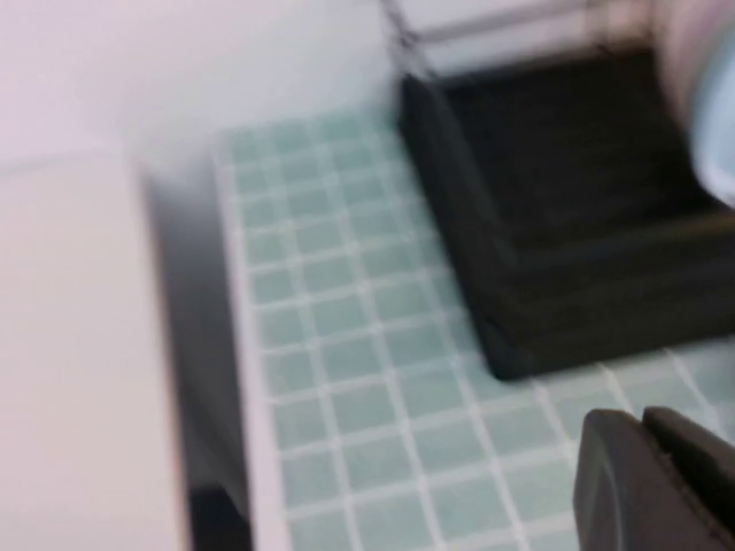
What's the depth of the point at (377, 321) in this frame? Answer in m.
Approximately 0.550 meters
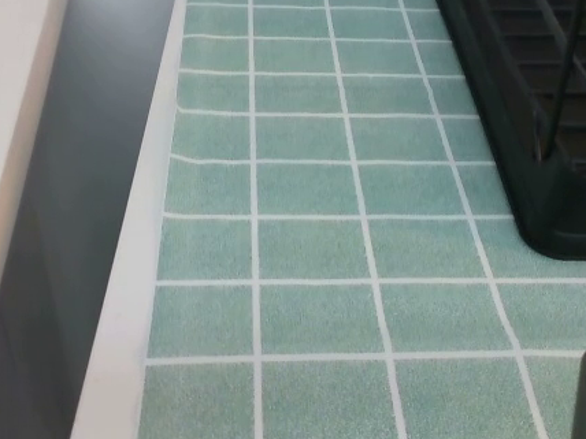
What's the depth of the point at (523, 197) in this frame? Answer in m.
Approximately 0.387 meters
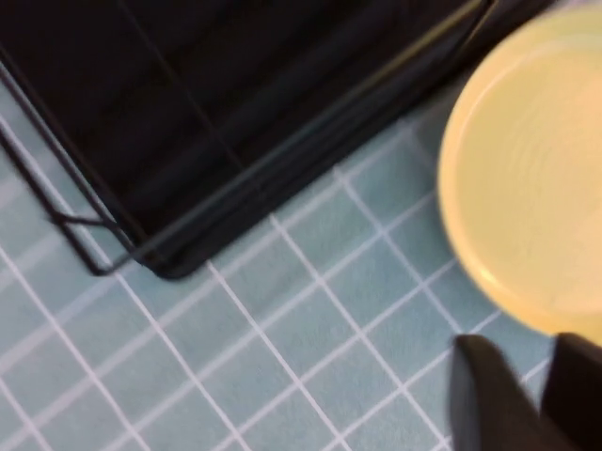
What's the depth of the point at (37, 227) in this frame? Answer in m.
Approximately 0.383 meters
